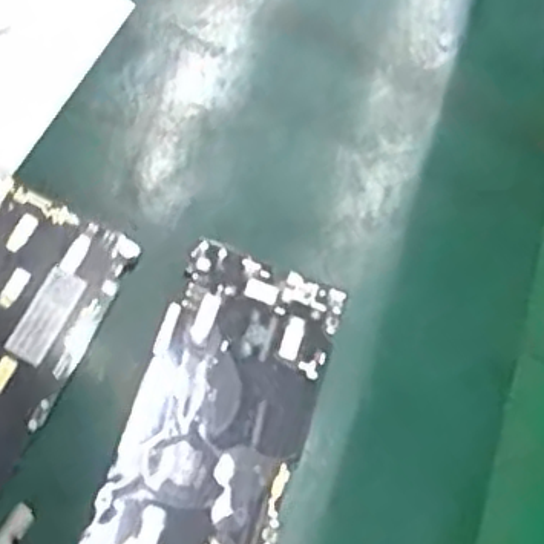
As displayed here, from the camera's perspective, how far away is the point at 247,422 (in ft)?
0.771

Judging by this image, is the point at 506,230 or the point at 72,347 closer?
the point at 72,347

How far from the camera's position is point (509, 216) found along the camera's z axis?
276mm

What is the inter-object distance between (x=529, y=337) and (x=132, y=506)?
0.121 metres

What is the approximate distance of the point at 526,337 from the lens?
0.265 metres

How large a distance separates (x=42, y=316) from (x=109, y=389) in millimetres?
26

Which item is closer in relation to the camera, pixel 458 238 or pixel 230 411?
pixel 230 411

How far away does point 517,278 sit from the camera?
269 mm

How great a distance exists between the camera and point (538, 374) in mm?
263

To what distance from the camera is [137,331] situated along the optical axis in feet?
0.785

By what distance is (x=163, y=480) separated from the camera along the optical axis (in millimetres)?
227

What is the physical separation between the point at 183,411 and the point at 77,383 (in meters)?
0.028

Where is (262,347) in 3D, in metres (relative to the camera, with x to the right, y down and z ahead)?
(-0.003, 0.020, 0.243)

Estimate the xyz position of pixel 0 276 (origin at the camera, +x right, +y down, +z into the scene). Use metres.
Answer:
(-0.073, 0.001, 0.234)

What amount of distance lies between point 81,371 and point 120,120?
0.083 meters

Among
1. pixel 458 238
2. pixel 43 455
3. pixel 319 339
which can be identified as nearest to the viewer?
pixel 43 455

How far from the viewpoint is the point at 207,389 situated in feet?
0.777

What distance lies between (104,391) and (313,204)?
3.45 inches

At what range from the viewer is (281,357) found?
0.243m

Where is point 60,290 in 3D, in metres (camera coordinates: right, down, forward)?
(-0.057, 0.005, 0.237)

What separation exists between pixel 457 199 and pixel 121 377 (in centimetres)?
11.7

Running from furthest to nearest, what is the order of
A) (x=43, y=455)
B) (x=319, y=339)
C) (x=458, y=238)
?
1. (x=458, y=238)
2. (x=319, y=339)
3. (x=43, y=455)

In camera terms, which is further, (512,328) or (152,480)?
(512,328)
